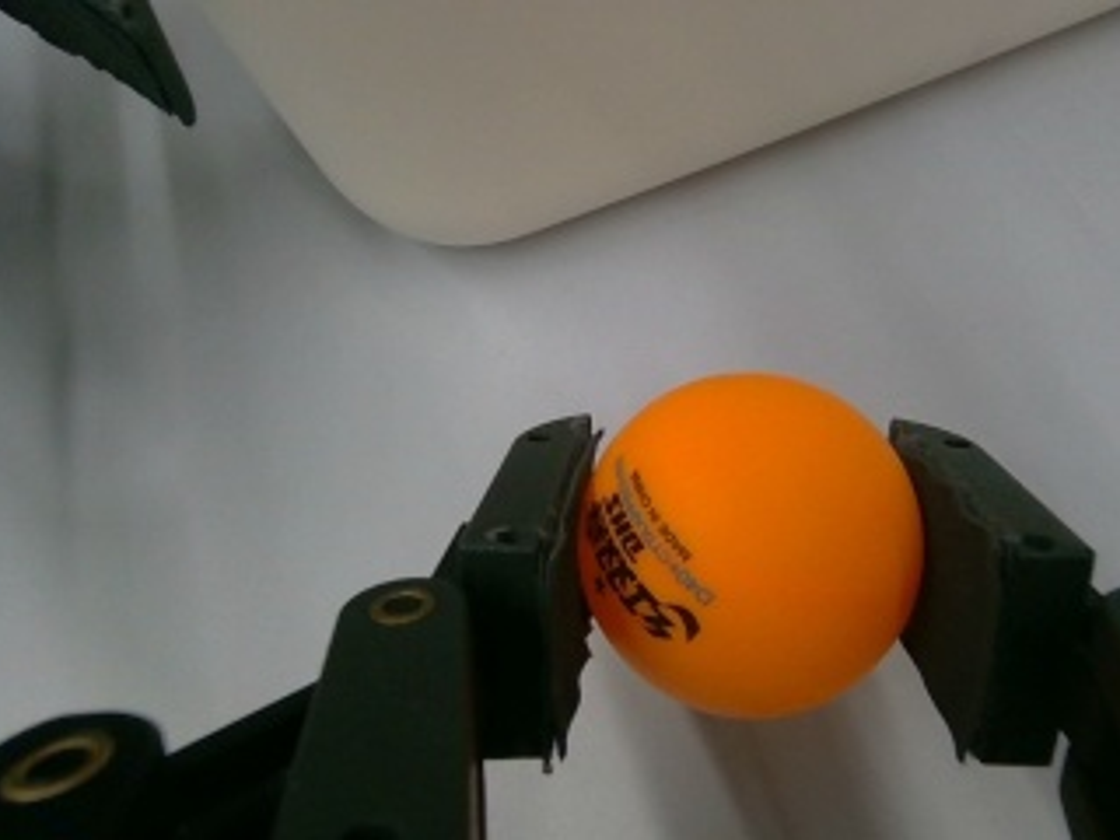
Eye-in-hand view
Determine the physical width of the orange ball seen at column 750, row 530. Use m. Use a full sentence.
The orange ball seen at column 750, row 530 is roughly 0.032 m across.
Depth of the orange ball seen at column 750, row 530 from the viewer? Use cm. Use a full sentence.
The orange ball seen at column 750, row 530 lies at roughly 6.3 cm from the camera.
